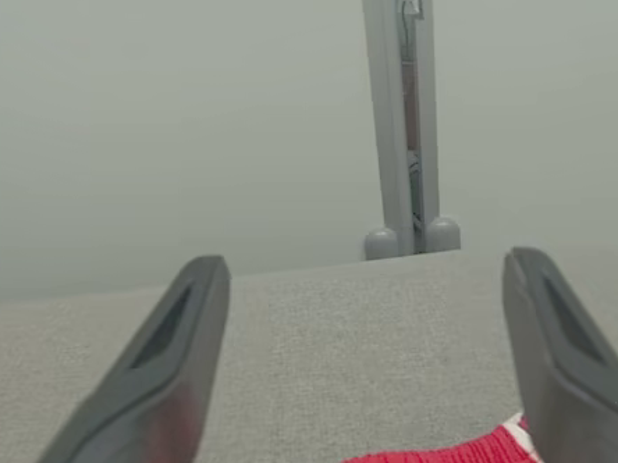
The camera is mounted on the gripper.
Weighing the upright post located at (383, 9) against the point at (336, 417) for camera distance, the nearer is the point at (336, 417).
The camera sees the point at (458, 378) at a depth of 13.2 inches.
The point at (479, 174) lies at roughly 29.3 inches from the camera.
The range from the camera to the point at (345, 79) is 26.9 inches.
Looking through the camera, the point at (415, 38) is about 25.9 inches away.
Measured from the camera, the point at (338, 28) is 25.7 inches away.
Measured from the camera, the point at (498, 111) is 27.6 inches away.
The actual distance between the point at (338, 28) and the upright post located at (383, 9) is close to 1.9 inches.
